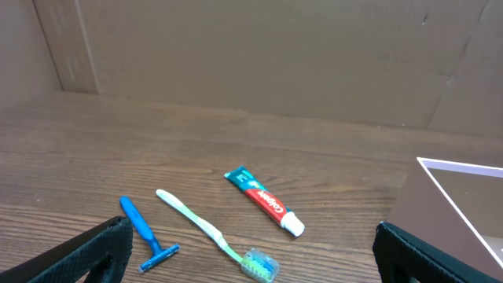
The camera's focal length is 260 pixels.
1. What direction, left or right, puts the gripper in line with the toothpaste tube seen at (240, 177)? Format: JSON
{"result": "left"}
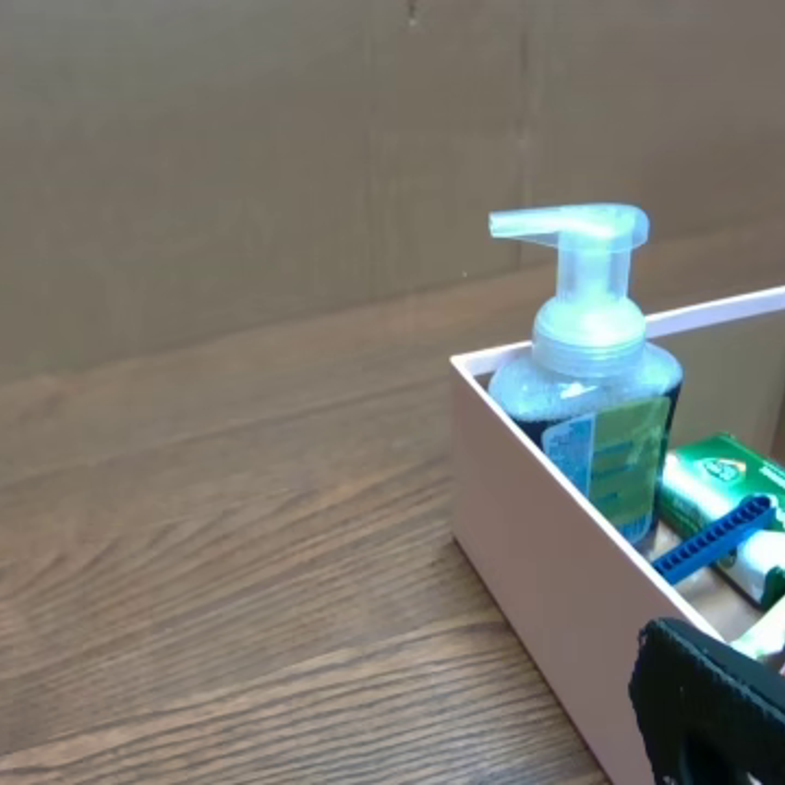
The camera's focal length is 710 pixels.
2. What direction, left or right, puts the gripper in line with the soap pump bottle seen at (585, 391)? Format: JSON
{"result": "right"}
